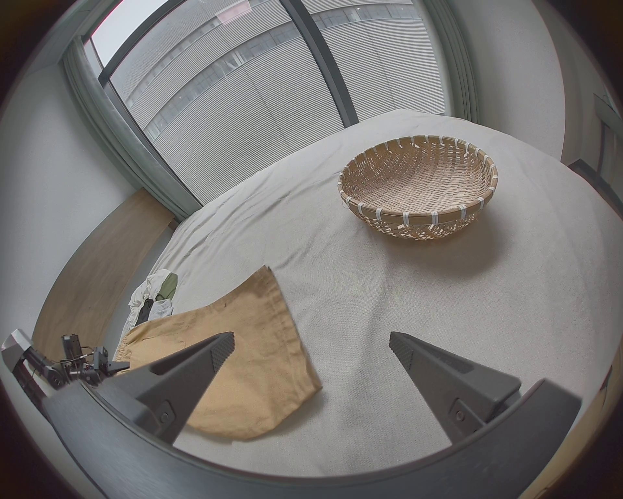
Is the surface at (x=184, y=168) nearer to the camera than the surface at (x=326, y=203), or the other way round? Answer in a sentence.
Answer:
The nearer one is the surface at (x=326, y=203).
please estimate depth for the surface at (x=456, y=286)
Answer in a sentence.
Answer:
The depth is 16.8 cm.
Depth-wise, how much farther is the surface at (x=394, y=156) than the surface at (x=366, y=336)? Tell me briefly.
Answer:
Just about 15.7 cm.
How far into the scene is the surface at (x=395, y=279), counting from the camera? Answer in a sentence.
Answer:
It's 21.4 cm away.
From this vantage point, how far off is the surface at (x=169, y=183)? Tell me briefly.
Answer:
Depth: 101.5 cm.
